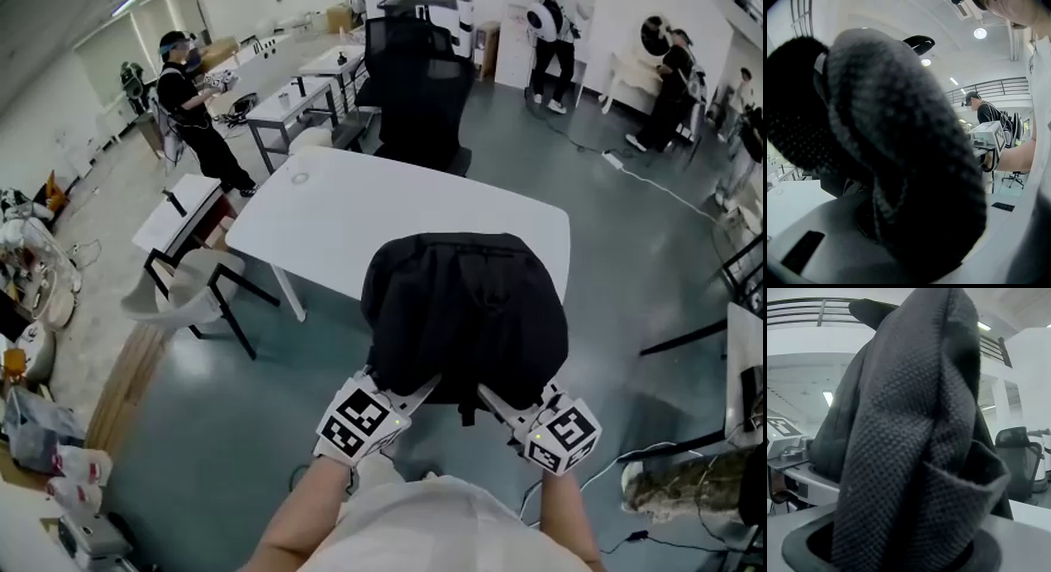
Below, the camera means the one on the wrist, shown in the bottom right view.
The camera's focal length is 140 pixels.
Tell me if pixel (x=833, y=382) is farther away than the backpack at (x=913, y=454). Yes
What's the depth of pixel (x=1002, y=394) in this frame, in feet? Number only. 9.2
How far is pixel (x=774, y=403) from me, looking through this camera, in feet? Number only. 8.8
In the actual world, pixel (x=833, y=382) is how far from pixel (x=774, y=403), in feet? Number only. 6.3
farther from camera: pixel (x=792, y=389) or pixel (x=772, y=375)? pixel (x=792, y=389)
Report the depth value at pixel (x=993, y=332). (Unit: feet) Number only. 13.8
